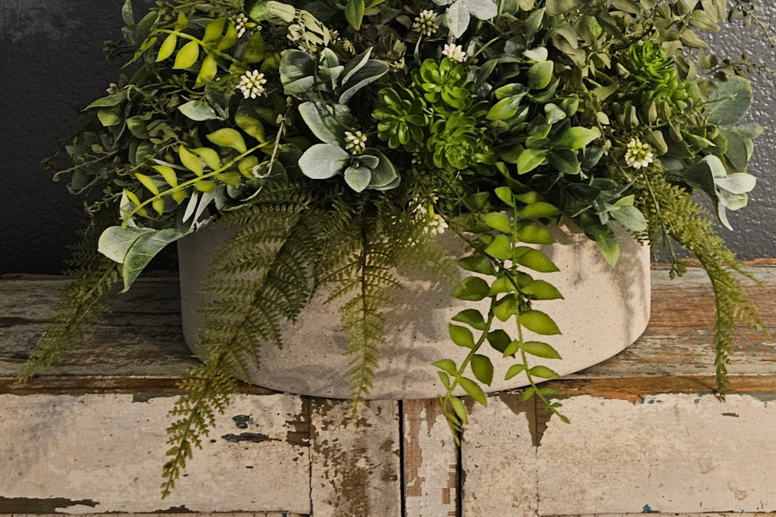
Need depth of the round concrete planter from the camera.
69.7 cm
Any idea how far the greenery arrangement at (413, 132) is from the fern frond at (245, 315)?
16.1 cm
Please report the distance between the lens and the lamb's ear leaf at (134, 247).
68.6 cm
I'm wondering how far the round concrete planter at (429, 313) is from the lamb's ear leaf at (134, 247).
20.4 cm
Camera-to-spot at (452, 88) range?
65.6 cm
Where along the depth axis is the greenery arrangement at (413, 132), counting from the camera?
66.7 cm
How far is the fern frond at (245, 315) from me, looking through this camera?
65.5 cm
What's the depth to the spot at (619, 304)?
76.6 cm
